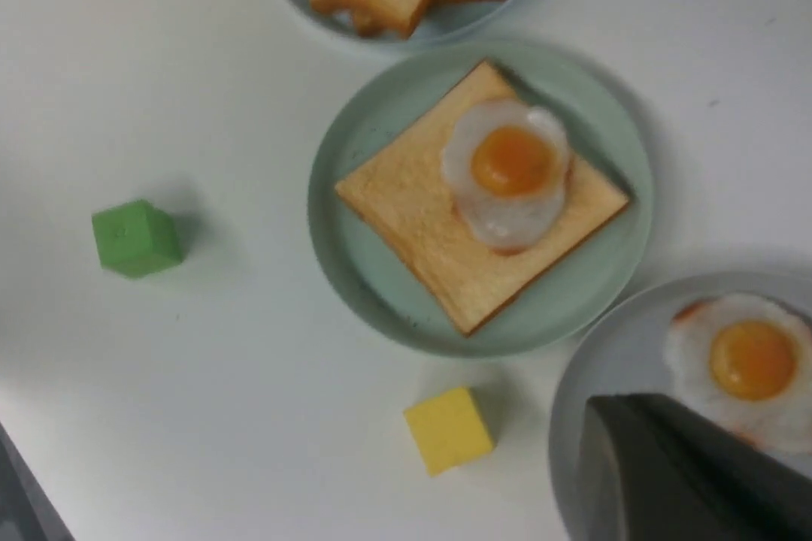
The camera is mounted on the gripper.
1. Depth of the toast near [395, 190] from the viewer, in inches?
15.2 in
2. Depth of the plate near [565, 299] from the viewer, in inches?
14.5 in
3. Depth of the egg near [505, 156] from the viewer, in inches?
14.3 in
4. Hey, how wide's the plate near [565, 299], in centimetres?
18.6 cm
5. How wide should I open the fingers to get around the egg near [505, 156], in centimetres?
6.6 cm
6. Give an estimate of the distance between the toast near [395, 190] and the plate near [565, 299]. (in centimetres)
11.1 cm
